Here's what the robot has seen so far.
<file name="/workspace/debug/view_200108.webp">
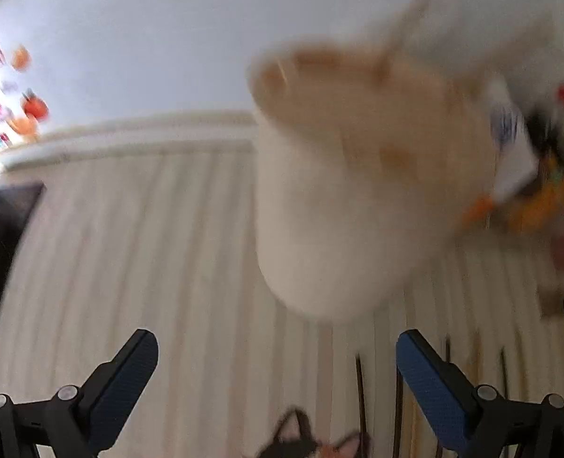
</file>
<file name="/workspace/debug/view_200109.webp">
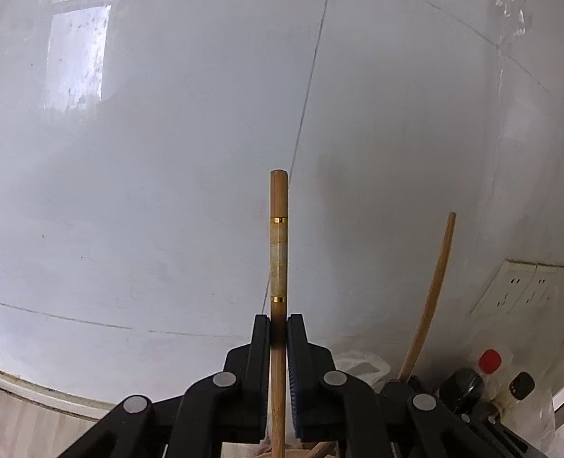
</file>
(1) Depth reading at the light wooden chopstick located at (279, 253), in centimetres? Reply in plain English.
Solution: Estimated at 11.8 cm.
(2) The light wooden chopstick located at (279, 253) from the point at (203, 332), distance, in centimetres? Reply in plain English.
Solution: About 15.8 cm, straight-line.
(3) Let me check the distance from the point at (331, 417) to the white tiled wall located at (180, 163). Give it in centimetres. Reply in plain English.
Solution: roughly 15.3 cm
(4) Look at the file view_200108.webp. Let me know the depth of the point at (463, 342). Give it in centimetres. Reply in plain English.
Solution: The camera is 24.9 cm from the point at (463, 342).
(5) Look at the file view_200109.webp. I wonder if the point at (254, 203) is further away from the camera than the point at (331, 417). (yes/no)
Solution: yes
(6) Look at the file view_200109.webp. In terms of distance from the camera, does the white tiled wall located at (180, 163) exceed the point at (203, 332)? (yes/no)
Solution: no
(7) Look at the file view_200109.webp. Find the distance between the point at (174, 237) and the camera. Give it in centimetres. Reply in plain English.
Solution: 18.8 cm.
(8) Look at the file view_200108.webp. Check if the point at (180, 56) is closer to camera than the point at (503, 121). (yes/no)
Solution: no
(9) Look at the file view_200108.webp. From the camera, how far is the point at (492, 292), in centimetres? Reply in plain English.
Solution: It's 27.7 cm away.
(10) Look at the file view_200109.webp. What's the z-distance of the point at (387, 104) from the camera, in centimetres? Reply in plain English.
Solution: Looks like 16.1 cm.
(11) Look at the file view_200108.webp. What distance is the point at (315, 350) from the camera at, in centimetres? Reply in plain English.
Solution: It's about 25.2 cm away.
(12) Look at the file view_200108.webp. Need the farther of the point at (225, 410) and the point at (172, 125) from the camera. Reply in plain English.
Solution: The point at (172, 125) is more distant.
